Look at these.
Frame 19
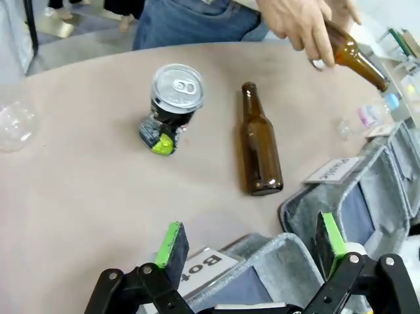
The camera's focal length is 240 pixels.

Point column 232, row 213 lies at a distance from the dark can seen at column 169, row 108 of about 190 mm.
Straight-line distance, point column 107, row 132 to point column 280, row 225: 300 mm.
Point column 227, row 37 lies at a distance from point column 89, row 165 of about 408 mm.
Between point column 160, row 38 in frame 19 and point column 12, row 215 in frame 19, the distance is 474 mm.
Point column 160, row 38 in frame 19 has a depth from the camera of 500 mm.
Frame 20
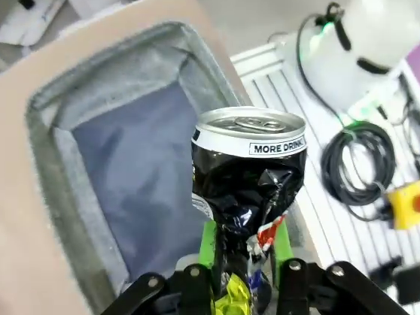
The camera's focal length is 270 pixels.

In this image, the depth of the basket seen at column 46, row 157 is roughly 278 mm.
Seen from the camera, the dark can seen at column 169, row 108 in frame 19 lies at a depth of 219 mm.
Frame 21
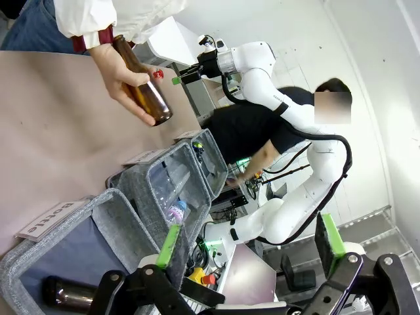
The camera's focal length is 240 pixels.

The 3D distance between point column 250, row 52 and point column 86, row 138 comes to 541 mm.
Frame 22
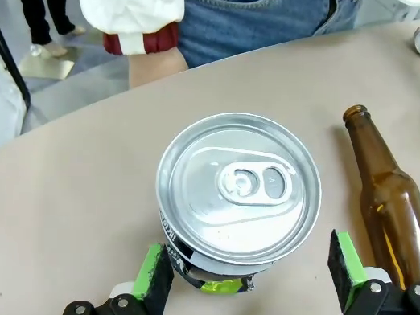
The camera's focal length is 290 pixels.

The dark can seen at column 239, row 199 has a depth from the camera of 88 mm.
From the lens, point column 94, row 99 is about 1381 mm away.
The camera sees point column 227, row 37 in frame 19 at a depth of 494 mm.
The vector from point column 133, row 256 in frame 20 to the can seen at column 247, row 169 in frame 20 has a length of 244 mm.
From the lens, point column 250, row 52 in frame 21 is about 695 mm away.
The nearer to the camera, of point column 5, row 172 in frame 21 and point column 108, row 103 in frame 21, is point column 5, row 172 in frame 21.
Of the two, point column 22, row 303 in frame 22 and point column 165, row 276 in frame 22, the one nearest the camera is point column 165, row 276 in frame 22.
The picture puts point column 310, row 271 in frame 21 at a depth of 2701 mm.
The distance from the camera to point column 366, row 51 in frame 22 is 366 mm.
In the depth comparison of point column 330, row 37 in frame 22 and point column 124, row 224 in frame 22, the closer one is point column 124, row 224 in frame 22.
